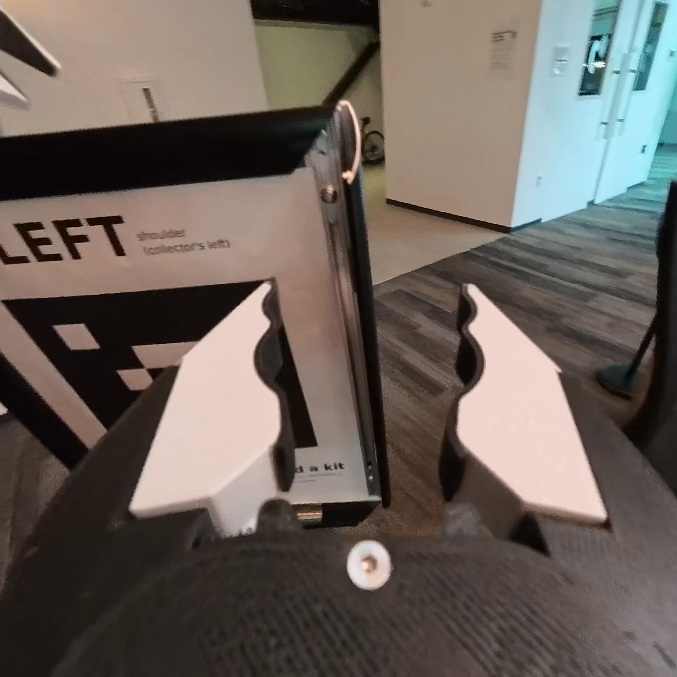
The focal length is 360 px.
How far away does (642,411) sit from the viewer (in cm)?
61.8

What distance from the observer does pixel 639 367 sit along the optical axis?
66.31 inches

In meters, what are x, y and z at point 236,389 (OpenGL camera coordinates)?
(-0.022, -0.011, -0.087)

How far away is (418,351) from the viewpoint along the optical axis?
198.7cm

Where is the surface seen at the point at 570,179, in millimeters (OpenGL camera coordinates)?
(2551, 1753, -3621)

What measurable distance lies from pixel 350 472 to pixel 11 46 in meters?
0.304

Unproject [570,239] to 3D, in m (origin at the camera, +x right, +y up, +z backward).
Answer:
(2.217, 0.945, -3.179)

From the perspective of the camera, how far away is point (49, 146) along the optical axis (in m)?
0.156

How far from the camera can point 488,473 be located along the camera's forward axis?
0.066 metres

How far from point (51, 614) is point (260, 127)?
150 mm

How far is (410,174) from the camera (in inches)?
169.37

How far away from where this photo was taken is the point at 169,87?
3.764 meters

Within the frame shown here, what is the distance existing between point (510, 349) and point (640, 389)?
1601mm

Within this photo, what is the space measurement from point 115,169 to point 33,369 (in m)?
0.152

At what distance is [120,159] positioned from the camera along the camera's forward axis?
0.515 feet

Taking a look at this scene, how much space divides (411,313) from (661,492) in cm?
232.7

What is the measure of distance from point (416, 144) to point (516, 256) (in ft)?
6.584

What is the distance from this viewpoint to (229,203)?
0.166 metres
